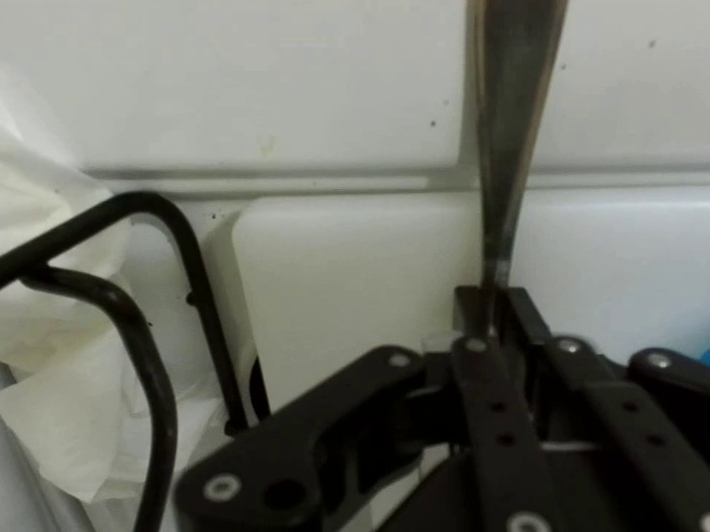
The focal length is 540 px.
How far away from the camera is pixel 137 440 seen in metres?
0.207

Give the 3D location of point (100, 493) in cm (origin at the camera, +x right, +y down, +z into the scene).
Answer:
(-9.0, 8.1, 19.8)

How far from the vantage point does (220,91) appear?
15.0 centimetres

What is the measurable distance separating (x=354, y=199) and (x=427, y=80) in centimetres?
4.0

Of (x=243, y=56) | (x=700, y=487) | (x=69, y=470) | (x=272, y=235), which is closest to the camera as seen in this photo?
(x=700, y=487)

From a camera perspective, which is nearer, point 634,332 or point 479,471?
point 479,471

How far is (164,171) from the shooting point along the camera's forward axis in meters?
0.166

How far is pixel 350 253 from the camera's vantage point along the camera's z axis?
0.167 meters

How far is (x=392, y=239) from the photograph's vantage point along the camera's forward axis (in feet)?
0.537

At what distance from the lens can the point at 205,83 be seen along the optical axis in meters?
0.150

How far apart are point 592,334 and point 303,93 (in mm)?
117

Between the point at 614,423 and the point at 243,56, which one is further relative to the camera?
the point at 243,56

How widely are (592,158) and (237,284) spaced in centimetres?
12.6

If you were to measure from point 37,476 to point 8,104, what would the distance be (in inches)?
6.13

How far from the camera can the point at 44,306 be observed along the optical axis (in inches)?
6.84

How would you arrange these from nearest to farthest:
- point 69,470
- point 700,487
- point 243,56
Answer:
point 700,487, point 243,56, point 69,470

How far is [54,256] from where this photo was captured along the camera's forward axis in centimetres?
14.6

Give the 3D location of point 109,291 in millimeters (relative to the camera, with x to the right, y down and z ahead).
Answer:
(-62, 6, 141)

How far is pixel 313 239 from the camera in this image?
166 millimetres

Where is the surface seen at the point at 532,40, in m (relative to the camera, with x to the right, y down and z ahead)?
(0.044, -0.056, 0.131)

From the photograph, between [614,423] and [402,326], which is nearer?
[614,423]

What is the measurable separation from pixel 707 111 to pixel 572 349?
3.09 inches

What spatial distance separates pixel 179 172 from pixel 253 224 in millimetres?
27
